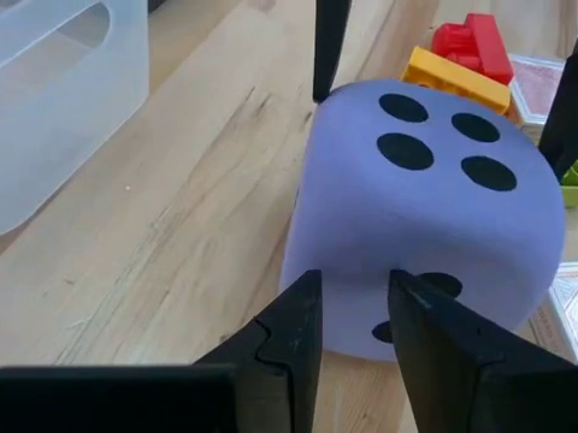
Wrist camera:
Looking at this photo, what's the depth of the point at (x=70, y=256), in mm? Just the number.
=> 171
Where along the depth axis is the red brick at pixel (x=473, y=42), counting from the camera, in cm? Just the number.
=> 24.7
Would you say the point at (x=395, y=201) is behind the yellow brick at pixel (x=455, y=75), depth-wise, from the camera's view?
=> Nope.
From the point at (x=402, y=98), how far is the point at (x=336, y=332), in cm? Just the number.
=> 8.3
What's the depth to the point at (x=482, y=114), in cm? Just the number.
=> 13.3
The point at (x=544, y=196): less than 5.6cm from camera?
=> Nope.
